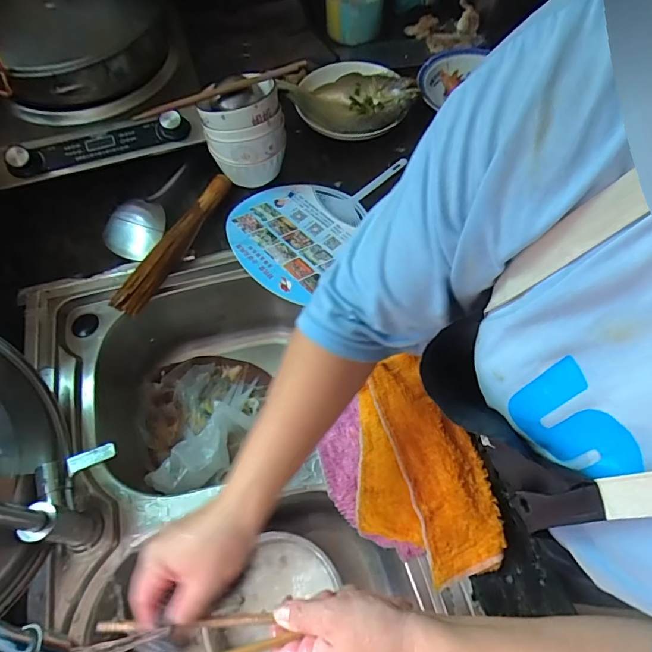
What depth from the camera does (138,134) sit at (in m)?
0.653

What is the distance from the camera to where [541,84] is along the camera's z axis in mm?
192

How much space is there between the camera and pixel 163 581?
34.1 cm

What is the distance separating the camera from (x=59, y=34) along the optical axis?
685 millimetres

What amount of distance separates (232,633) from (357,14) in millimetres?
1059

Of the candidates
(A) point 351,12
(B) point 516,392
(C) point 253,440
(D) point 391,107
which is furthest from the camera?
(A) point 351,12

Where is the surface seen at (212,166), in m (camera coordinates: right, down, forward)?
(-0.186, -0.261, 0.707)

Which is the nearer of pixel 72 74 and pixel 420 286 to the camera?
pixel 420 286

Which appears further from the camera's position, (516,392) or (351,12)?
(351,12)

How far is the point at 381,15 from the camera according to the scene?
902 millimetres

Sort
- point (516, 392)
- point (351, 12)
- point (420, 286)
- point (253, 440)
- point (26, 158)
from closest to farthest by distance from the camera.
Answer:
point (516, 392), point (420, 286), point (253, 440), point (26, 158), point (351, 12)

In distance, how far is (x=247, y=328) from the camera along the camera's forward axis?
0.740m

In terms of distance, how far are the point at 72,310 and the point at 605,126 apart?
632mm

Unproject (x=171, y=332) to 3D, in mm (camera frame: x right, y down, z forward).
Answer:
(-250, 11, 698)

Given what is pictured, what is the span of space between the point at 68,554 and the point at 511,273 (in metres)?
0.509

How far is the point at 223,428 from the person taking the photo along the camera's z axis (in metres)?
0.633

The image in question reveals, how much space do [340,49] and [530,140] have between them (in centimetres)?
82.3

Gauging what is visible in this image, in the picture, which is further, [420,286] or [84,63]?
[84,63]

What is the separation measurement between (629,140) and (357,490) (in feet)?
1.374

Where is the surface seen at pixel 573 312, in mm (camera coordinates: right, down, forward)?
(128, -7, 224)

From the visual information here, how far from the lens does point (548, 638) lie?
30.0cm

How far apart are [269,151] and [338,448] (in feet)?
1.390

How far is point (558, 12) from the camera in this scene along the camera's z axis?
0.190 meters
